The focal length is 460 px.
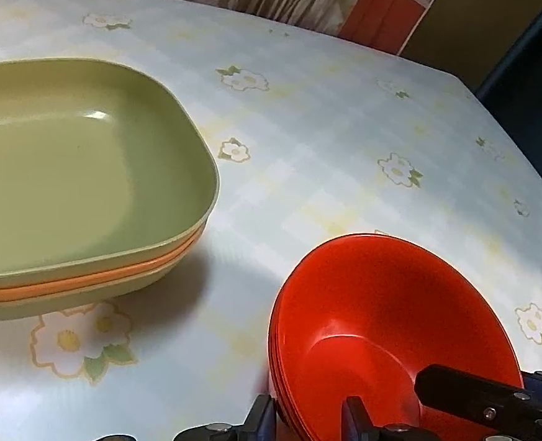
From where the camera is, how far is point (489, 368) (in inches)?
6.91

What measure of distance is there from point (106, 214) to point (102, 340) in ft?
0.197

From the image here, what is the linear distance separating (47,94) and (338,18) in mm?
432

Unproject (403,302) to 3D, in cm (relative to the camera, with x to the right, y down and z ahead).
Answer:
(5.7, 3.4, 19.2)

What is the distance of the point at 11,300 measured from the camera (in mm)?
128

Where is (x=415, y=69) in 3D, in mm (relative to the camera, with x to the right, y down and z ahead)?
(180, -200, 556)

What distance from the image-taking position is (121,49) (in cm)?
31.4

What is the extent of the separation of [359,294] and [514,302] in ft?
0.547

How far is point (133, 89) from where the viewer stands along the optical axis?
0.751 feet

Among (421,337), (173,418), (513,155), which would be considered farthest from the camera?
(513,155)

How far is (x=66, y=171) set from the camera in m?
0.205

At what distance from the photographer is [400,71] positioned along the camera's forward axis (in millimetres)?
525

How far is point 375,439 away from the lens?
96mm

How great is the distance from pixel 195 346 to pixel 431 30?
1.927 ft

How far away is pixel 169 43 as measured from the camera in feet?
1.138

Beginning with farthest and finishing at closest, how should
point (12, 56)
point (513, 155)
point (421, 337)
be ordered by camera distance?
point (513, 155) > point (12, 56) > point (421, 337)

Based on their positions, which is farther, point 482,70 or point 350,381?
point 482,70

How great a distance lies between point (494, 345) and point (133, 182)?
18.1cm

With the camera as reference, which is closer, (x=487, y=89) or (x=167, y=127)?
(x=167, y=127)

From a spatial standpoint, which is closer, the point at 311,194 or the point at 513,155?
the point at 311,194

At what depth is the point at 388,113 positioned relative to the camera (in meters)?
0.408

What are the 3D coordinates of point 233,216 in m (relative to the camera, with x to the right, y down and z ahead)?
(-0.019, -0.002, 0.236)

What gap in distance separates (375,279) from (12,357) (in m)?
0.147
